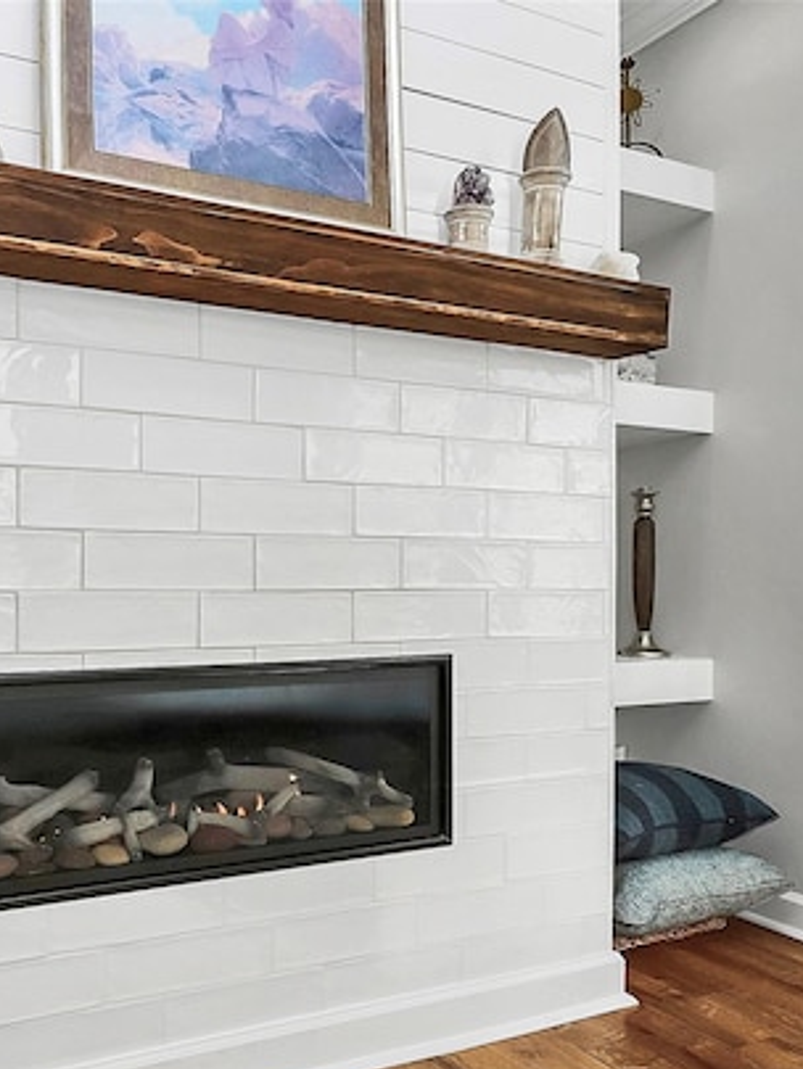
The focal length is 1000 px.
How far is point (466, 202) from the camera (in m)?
1.93
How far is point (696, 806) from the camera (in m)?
2.48
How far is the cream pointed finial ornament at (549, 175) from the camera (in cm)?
198.3
